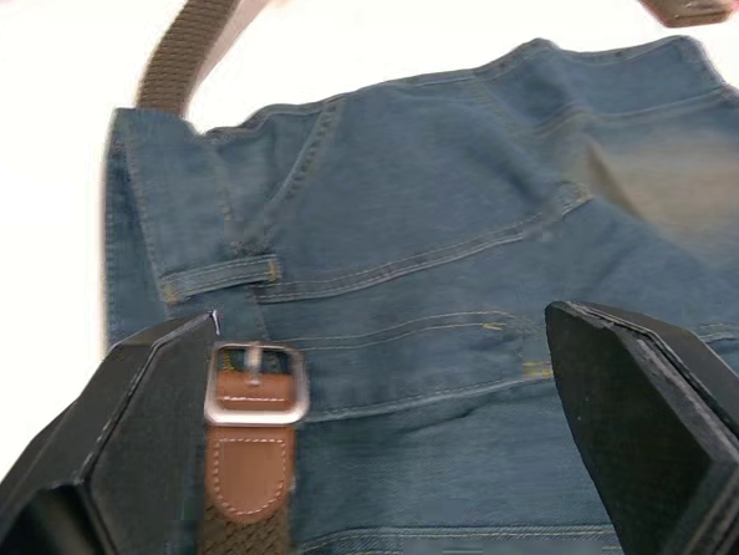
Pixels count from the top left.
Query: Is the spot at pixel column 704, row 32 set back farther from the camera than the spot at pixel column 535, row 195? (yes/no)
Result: Yes
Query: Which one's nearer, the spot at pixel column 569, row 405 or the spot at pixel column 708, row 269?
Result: The spot at pixel column 569, row 405
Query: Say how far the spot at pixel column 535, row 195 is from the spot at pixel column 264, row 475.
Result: ~22.5 cm
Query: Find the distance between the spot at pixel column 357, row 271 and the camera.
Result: ~25.6 cm
